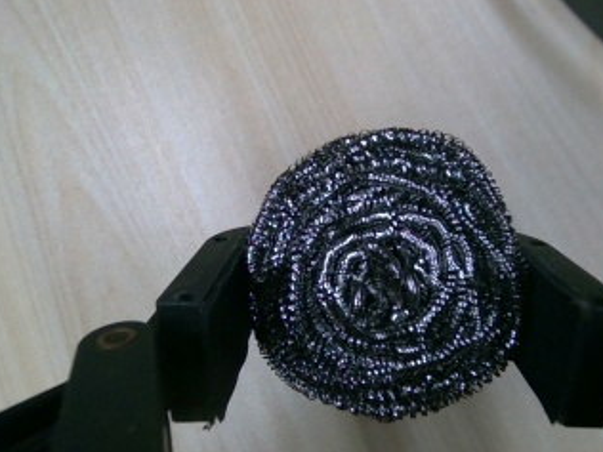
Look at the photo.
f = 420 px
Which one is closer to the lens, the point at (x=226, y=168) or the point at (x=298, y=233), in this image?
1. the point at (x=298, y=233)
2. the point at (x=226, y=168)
1.
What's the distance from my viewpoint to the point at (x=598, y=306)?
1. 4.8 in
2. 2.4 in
2.
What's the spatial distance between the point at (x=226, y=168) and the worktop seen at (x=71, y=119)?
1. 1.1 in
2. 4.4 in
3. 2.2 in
3.
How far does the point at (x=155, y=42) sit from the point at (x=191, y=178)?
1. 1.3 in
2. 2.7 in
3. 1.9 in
3.
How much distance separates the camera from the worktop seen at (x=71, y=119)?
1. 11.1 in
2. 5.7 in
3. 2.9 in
2.
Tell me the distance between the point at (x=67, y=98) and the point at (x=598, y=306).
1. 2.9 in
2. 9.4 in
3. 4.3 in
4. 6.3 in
4.
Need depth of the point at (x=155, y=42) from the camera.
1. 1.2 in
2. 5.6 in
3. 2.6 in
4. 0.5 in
2.
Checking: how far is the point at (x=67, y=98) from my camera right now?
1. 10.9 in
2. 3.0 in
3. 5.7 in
3.
